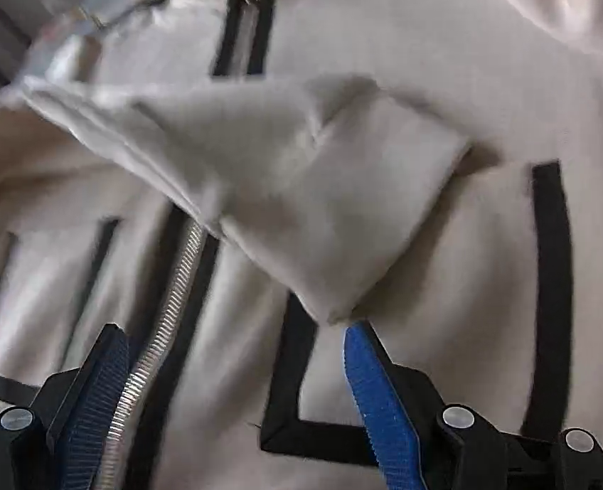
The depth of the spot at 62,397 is 7.7 centimetres.
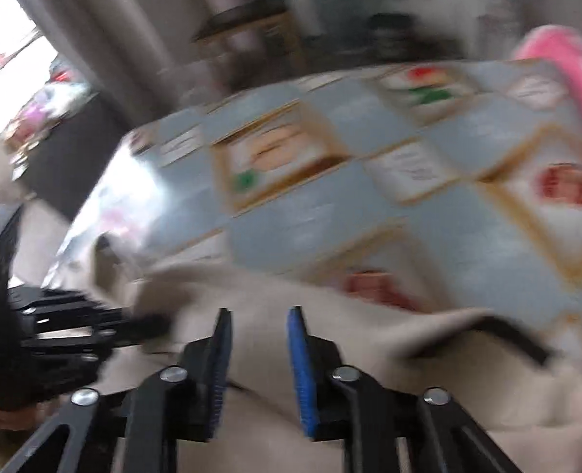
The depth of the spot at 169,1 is 108.1 centimetres.
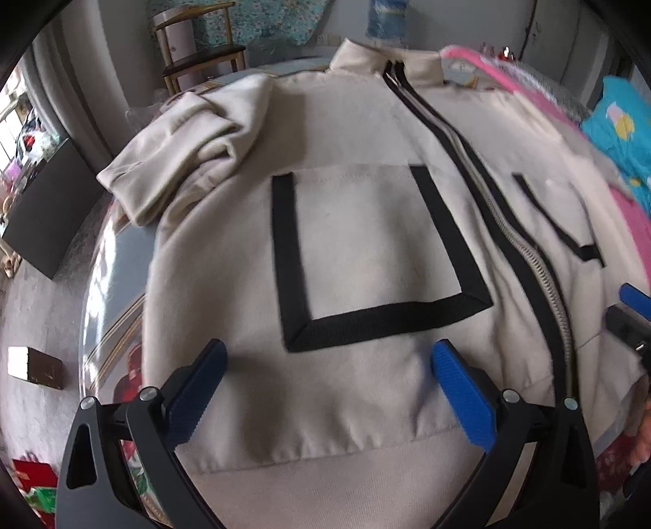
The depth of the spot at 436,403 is 8.7 centimetres.
